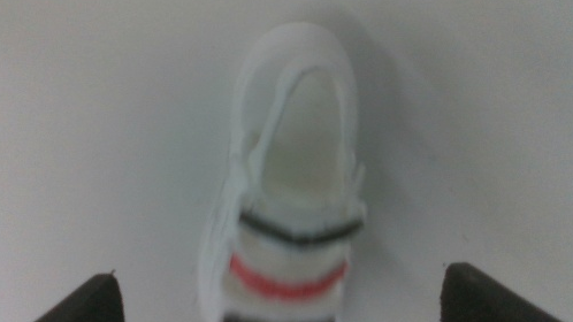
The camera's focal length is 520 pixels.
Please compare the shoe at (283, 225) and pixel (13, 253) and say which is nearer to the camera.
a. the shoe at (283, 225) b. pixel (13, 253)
a
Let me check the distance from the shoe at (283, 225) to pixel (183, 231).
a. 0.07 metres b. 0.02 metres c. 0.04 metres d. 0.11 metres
a
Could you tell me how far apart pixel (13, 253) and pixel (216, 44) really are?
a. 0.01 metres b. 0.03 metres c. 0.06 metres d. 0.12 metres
d
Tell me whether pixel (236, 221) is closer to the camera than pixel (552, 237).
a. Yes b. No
a
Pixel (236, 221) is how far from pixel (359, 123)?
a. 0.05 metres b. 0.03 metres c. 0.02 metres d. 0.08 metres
d
